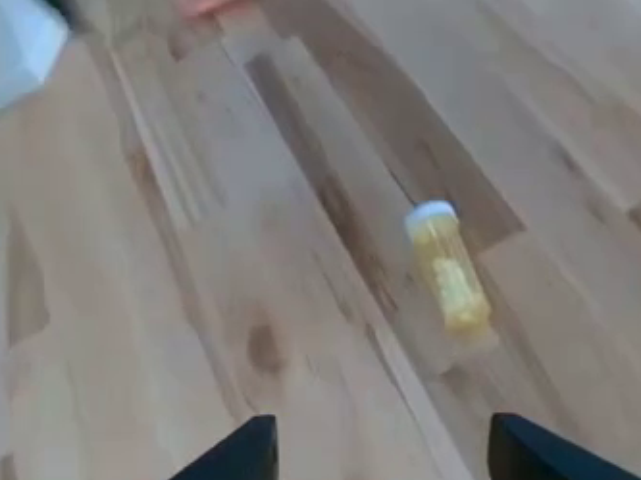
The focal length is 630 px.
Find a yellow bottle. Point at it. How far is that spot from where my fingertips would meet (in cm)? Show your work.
Where the fingertips would meet: pixel (394, 438), depth ≈ 10.9 cm
Yellow bottle: pixel (443, 257), depth ≈ 32.7 cm
Forward = object depth - fingertip depth = 32.7 - 10.9 = 21.8 cm
Right of the fingertips ≈ 4.7 cm
Down from the fingertips ≈ -5.8 cm
Total distance = √(forward² + right² + down²) = √(21.8² + 4.7² + (-5.8)²) = 23.0 cm
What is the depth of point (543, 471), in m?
0.08
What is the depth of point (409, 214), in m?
0.35
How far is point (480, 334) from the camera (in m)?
0.31
